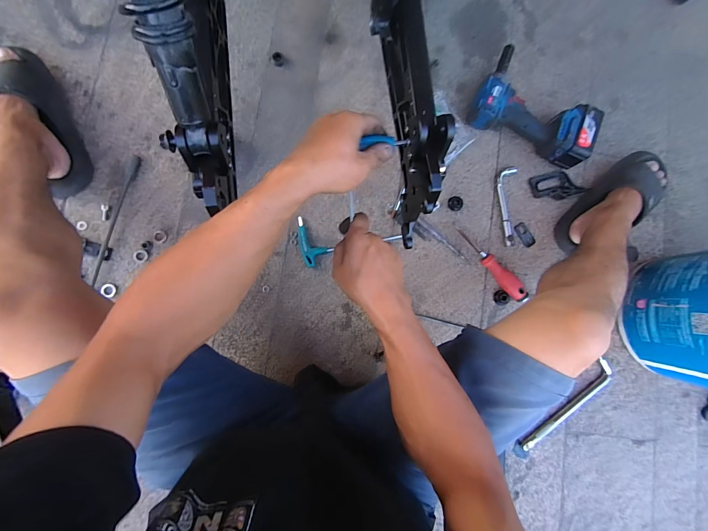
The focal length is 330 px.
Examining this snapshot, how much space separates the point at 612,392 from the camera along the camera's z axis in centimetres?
67.3

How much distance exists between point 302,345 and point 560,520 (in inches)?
23.76

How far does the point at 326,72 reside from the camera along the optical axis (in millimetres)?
672

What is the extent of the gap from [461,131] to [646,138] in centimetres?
42.1

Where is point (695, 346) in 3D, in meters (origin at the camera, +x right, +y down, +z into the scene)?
(0.561, 0.133, 0.544)

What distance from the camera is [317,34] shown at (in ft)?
2.231

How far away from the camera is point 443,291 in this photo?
65.6 centimetres

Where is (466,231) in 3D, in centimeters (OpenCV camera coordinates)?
(22.9, -7.0, 67.1)

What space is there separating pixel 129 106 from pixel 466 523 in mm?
807

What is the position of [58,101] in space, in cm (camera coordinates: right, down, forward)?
(-52.6, -29.2, 59.0)

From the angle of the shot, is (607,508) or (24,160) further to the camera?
(607,508)

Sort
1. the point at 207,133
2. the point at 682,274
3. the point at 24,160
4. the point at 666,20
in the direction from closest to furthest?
the point at 207,133
the point at 24,160
the point at 682,274
the point at 666,20

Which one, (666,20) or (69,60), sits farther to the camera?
(666,20)

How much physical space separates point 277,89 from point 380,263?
0.482m

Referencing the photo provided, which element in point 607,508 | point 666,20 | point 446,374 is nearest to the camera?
point 446,374

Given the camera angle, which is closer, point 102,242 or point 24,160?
point 24,160

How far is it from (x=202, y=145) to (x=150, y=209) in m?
0.391

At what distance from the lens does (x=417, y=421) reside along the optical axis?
13.67 inches

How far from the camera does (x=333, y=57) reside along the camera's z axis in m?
0.676

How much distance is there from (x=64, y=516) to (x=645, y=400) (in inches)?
35.75

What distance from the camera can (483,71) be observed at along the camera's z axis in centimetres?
71.3

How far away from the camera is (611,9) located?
2.437 ft

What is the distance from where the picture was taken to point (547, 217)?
0.691m
